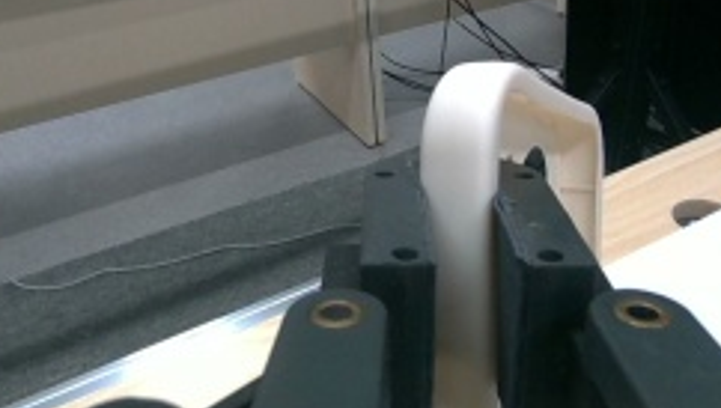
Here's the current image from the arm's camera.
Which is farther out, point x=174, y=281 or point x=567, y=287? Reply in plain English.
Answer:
Of point x=174, y=281 and point x=567, y=287, the one sitting further away is point x=174, y=281.
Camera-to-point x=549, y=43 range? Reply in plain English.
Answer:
Point x=549, y=43 appears at a camera distance of 2.27 metres.
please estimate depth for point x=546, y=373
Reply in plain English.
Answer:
Seen from the camera, point x=546, y=373 lies at a depth of 0.08 metres.
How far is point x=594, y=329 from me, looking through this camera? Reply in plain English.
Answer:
Point x=594, y=329 lies at roughly 0.07 metres from the camera.
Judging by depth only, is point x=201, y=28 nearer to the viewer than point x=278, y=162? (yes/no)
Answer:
yes
